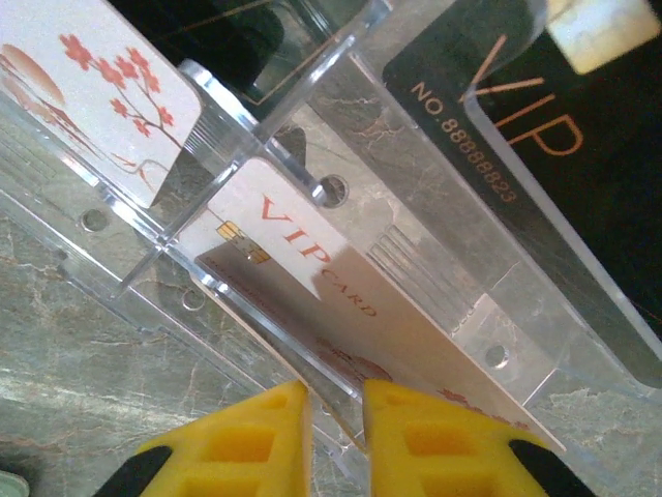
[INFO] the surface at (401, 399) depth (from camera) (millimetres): 79
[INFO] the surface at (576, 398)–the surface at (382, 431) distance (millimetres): 149
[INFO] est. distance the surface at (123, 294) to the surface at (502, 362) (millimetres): 140
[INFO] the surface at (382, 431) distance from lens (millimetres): 68
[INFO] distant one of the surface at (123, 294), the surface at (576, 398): surface at (576, 398)
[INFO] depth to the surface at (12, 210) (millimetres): 113
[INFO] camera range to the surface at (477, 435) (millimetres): 66
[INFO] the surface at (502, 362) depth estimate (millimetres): 159
